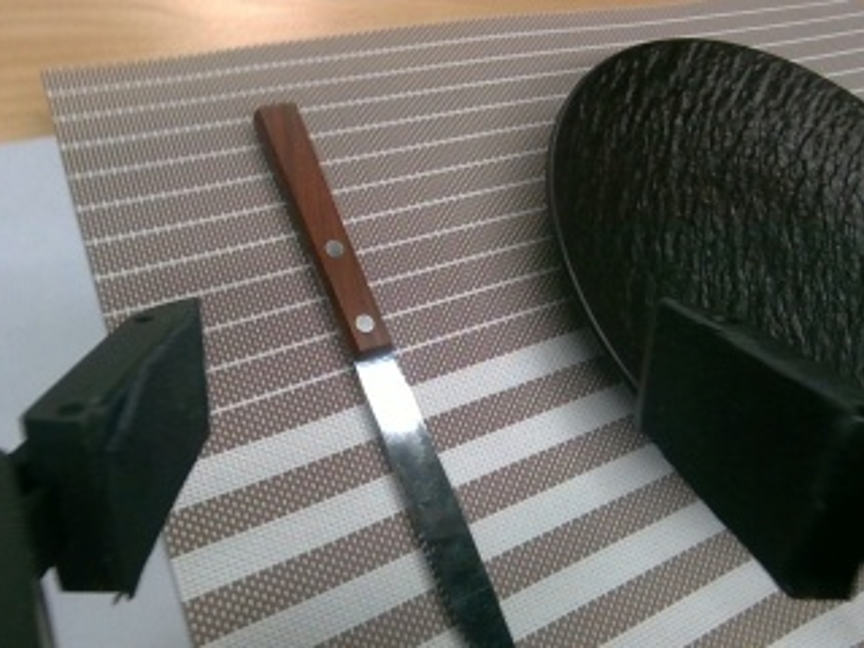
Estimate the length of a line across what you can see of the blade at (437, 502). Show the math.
Physical size: about 1.5 cm
Edge pixels: (410, 513), (456, 495)
Size in pixels = sqrt((456 - 410)^2 + (513 - 495)^2) = 49 px
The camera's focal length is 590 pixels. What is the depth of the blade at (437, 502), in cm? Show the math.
Depth = focal length * physical size / size in pixels = 590 * 1.5 / 49 = 18.1 cm
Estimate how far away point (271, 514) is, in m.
0.17
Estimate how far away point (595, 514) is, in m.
0.18
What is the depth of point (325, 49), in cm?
23.9
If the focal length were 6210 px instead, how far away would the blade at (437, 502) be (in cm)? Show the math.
Depth = focal length * physical size / size in pixels = 6210 * 1.5 / 49 = 190.1 cm
